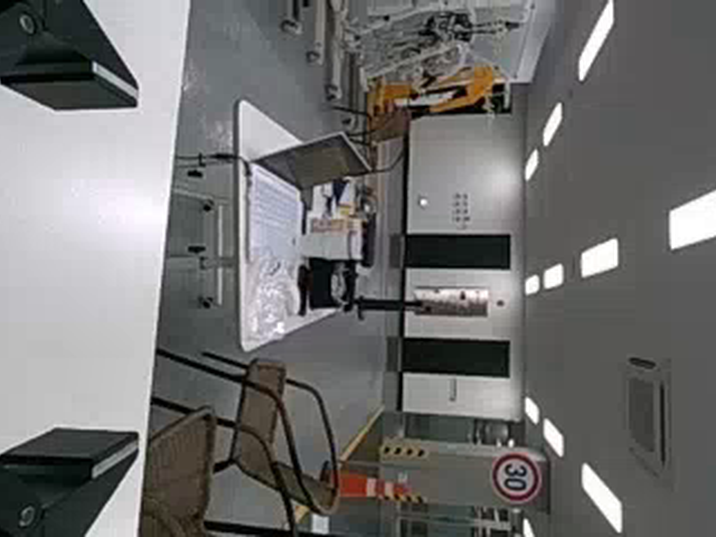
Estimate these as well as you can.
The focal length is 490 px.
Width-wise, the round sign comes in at 0.43 meters.
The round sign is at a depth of 4.42 meters.
